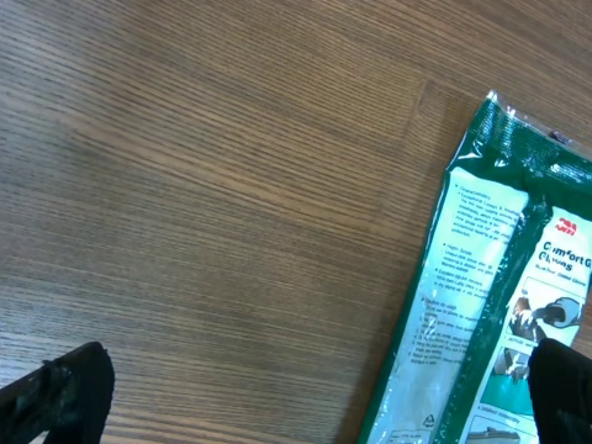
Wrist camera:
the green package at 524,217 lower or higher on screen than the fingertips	higher
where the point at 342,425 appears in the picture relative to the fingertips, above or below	below
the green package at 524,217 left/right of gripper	right
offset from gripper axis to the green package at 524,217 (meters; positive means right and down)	[0.124, 0.031]
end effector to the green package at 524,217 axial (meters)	0.148
